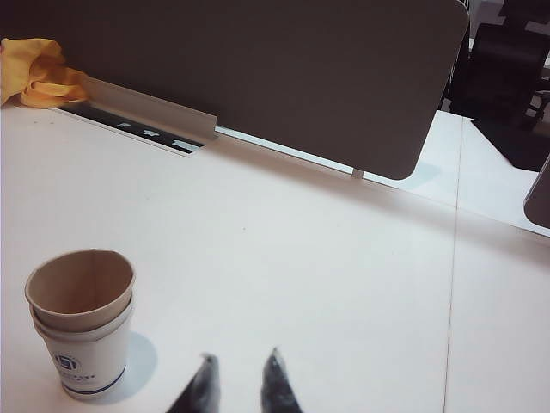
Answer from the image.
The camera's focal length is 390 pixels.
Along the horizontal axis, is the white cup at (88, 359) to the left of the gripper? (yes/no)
Yes.
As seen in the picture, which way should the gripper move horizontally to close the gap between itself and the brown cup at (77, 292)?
Left.
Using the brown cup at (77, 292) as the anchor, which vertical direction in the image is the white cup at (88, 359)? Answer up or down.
Down.
